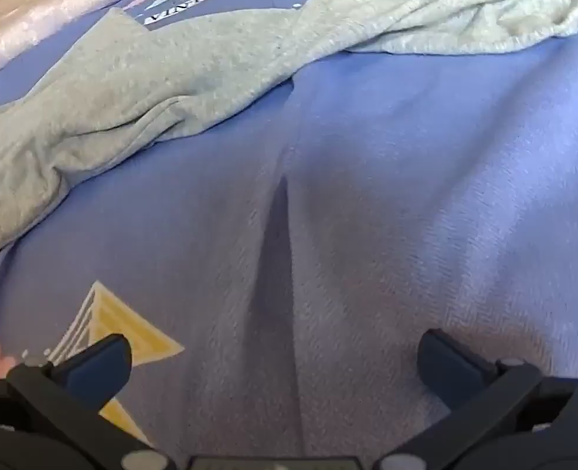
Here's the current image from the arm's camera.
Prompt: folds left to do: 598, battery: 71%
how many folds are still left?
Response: 598 folds

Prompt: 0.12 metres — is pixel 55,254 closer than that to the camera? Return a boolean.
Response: false

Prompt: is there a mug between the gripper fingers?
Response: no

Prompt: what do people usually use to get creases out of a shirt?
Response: an iron

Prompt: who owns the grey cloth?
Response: can't tell from the photo

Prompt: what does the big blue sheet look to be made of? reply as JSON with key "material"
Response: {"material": "fabric"}

